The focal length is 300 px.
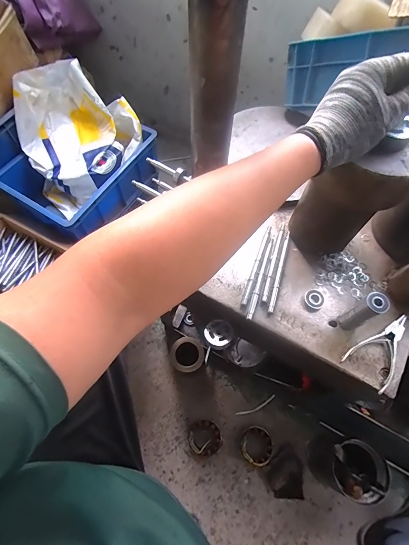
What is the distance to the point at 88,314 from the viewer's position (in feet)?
0.700

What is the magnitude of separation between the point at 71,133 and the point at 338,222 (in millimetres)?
810

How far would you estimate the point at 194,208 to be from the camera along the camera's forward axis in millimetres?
254

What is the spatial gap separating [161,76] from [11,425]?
1.241 meters

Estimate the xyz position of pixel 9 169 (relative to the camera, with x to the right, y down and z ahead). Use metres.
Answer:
(-0.549, -0.289, 0.837)

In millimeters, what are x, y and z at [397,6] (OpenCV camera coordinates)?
(320, -442, 502)

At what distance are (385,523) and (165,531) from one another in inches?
26.13

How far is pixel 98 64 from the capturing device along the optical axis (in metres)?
1.162

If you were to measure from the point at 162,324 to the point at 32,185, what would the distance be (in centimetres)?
57.3

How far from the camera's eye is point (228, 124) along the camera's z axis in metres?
0.450

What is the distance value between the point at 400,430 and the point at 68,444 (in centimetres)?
62.0

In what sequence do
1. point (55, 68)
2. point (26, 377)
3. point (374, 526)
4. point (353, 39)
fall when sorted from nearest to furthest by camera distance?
1. point (26, 377)
2. point (353, 39)
3. point (374, 526)
4. point (55, 68)

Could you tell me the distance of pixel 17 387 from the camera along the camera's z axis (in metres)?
0.183

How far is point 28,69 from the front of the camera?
2.499 feet

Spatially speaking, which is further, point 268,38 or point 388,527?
point 268,38

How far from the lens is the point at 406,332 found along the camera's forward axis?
0.491m

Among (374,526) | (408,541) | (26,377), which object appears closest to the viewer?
(26,377)

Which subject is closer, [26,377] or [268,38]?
[26,377]

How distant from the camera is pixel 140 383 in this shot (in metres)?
0.868

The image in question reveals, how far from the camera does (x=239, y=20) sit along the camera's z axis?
0.322 metres

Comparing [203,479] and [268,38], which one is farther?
[268,38]

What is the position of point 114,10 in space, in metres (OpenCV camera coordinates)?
(-0.298, -0.866, 0.986)

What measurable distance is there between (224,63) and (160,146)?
3.474 ft
